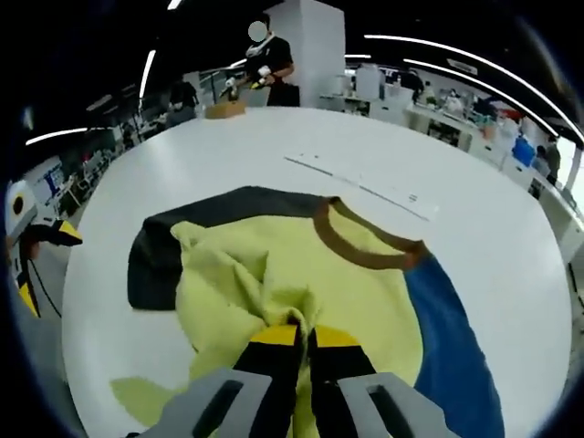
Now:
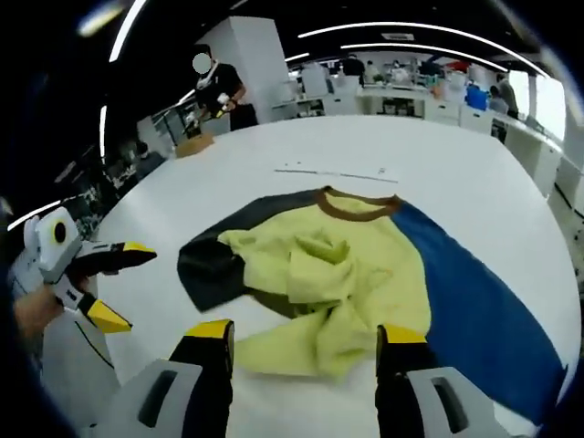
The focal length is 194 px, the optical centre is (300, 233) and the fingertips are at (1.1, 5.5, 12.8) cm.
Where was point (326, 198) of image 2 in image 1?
[328, 213]
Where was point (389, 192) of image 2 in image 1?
[414, 232]
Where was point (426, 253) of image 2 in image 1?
[430, 345]
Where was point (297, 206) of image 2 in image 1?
[287, 213]
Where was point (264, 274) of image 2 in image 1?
[190, 299]
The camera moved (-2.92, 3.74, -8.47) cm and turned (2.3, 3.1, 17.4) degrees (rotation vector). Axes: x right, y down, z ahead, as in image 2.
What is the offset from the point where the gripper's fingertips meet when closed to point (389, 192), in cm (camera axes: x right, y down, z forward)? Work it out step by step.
Match in image 1: (414, 232)
Lens distortion: too large to triangulate
Estimated depth ≈ 30.1 cm
Right of the camera ≈ 15.0 cm
Down from the camera ≈ -7.1 cm
Offset = (right, down, depth) − fingertips = (15.0, -7.1, 30.1) − (1.1, 5.5, 12.8) = (13.9, -12.6, 17.3) cm
Between the fingers? no
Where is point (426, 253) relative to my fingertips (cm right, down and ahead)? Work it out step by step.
Match in image 1: (430, 345)
Lens distortion: too large to triangulate
Estimated depth ≈ 19.6 cm
Right of the camera ≈ 15.0 cm
Down from the camera ≈ 2.3 cm
Offset = (right, down, depth) − fingertips = (15.0, 2.3, 19.6) − (1.1, 5.5, 12.8) = (13.9, -3.2, 6.8) cm
Between the fingers? no
